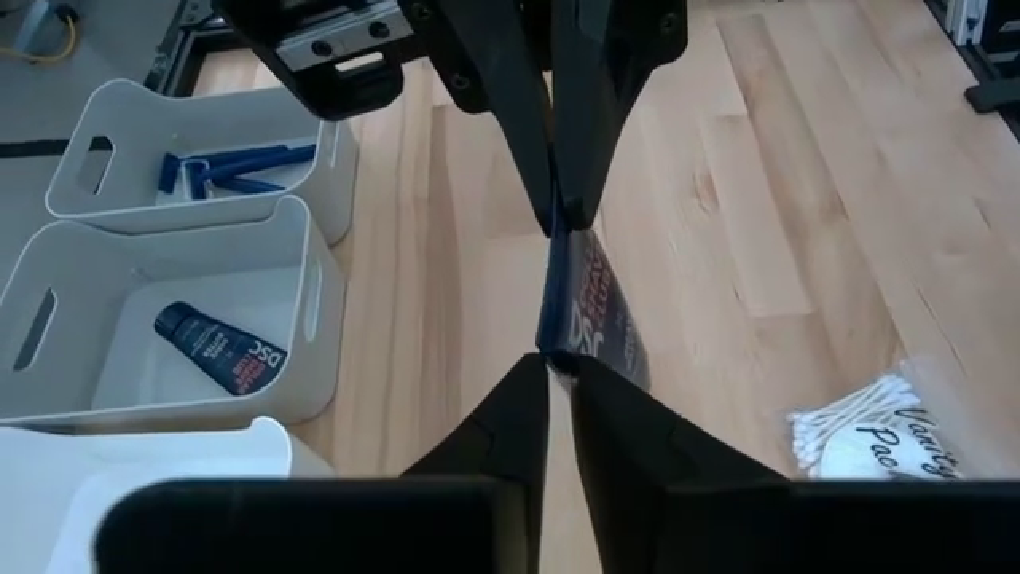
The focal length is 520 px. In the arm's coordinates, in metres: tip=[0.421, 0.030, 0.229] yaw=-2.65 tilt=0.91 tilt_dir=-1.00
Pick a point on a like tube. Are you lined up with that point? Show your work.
Like tube: pixel (223, 346)
Going straight down, the gripper lands at: (574, 530)
Offset right in the image ~ -0.237 m
Offset up in the image ~ 0.118 m
Image right, in the arm's axes = (cos(yaw), sin(yaw)) = (cos(-2.65), sin(-2.65)) = (-0.882, -0.472)
Image up, in the arm's axes = (-sin(yaw), cos(yaw)) = (0.472, -0.882)
Move = offset right * image right + offset up * image up = -0.237 * (-0.882, -0.472) + 0.118 * (0.472, -0.882) = (0.265, 0.008) m
Goal = tip + move = (0.421, 0.030) + (0.265, 0.008) = (0.686, 0.038) m
Distance to move = sqrt(0.265**2 + 0.008**2) = 0.265 m
Lined up (within 0.02 m)? 0.265 >= 0.02, so no
